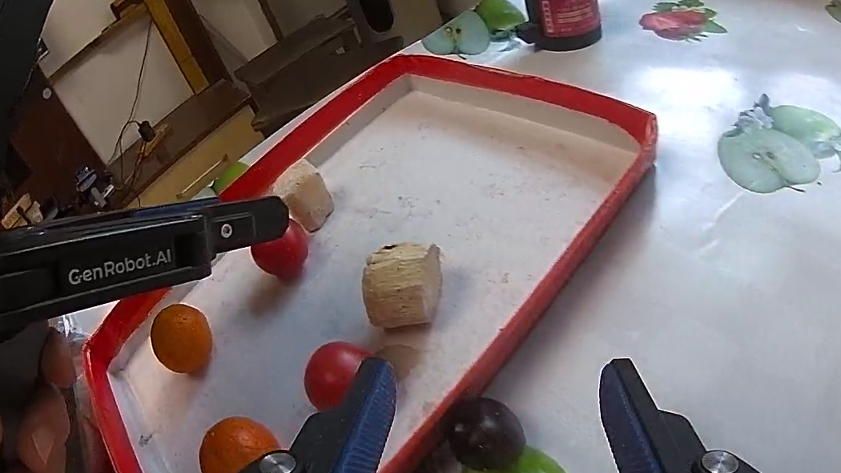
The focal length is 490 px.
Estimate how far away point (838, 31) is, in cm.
31.1
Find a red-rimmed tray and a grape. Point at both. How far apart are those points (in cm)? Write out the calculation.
Red-rimmed tray: at (501, 169), depth ≈ 26.9 cm
Grape: at (483, 433), depth ≈ 15.4 cm
Difference in the image plane ≈ 10.3 cm
Depth difference = 26.9 - 15.4 = 11.5 cm
Total distance = sqrt(difference in the image plane^2 + depth difference^2) = sqrt(10.3^2 + 11.5^2) = 15.4 cm
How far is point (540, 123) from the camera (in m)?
0.29
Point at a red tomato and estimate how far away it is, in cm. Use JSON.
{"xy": [331, 368], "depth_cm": 17.7}
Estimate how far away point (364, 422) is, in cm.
9.2
